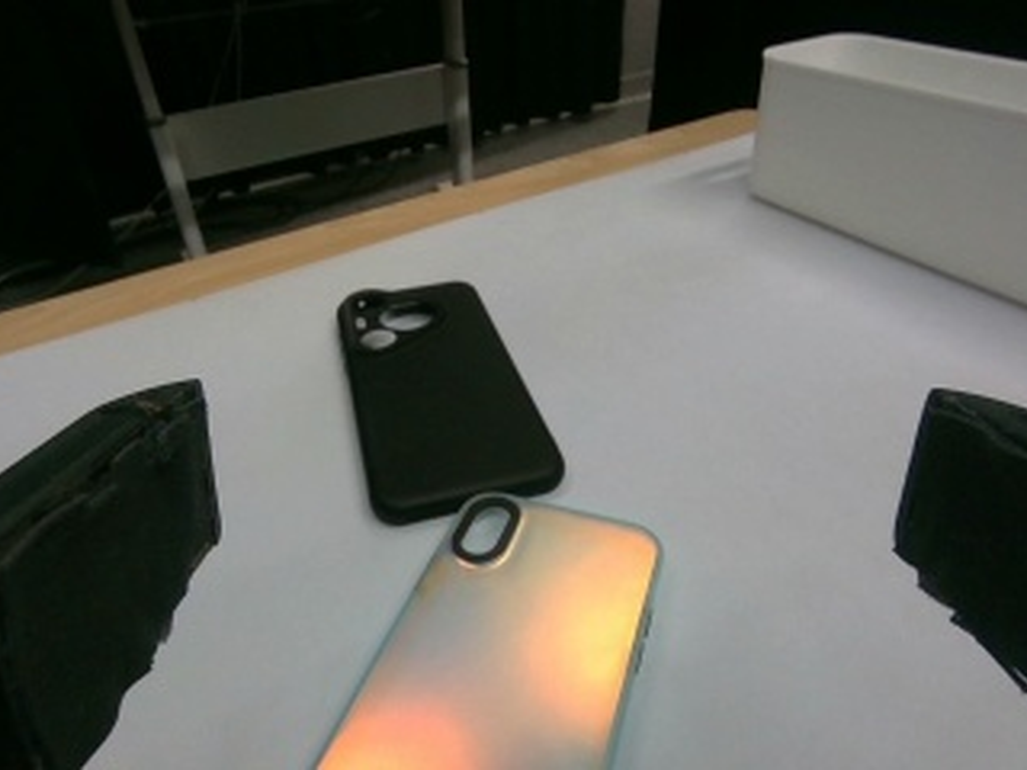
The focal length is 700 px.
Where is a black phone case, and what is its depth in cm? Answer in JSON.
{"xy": [454, 441], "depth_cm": 28.6}
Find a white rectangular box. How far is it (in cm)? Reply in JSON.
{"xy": [983, 162], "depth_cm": 35.5}
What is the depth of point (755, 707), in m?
0.203
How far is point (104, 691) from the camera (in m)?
0.067
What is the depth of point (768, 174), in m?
0.472
